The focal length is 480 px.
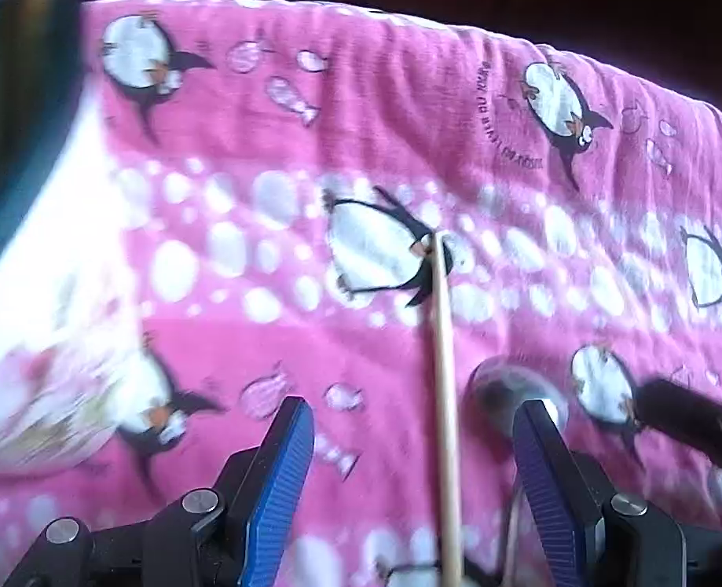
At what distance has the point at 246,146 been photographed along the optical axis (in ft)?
0.62

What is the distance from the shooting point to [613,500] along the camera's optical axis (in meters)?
0.07

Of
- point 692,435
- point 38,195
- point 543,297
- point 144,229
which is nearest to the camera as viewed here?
point 38,195

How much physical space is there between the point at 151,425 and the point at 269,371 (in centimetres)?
4.7

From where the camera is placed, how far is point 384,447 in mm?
162

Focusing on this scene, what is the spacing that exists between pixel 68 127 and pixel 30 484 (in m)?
0.13

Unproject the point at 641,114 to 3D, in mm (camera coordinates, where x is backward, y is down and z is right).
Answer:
(-213, -97, 146)

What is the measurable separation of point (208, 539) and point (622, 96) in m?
0.26

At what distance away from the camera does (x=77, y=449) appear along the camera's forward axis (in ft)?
0.42

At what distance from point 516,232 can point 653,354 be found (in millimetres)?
90

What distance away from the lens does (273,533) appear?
84mm

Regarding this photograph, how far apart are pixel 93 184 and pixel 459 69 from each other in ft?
0.54

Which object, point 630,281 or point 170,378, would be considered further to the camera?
point 630,281

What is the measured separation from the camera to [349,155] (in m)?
0.20

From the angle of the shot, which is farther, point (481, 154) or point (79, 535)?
point (481, 154)

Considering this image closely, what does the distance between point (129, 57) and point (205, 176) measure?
0.07m

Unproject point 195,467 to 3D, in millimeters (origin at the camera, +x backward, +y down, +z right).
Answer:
(-148, 57, -56)

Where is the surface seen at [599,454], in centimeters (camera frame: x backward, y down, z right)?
(-17.3, 6.6, 9.6)

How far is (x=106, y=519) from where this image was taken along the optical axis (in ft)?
0.44

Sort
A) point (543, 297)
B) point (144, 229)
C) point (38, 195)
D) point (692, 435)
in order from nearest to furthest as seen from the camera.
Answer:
point (38, 195)
point (692, 435)
point (144, 229)
point (543, 297)

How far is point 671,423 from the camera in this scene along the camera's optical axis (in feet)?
0.47

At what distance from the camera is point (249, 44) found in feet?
0.59

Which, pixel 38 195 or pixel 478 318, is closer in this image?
pixel 38 195
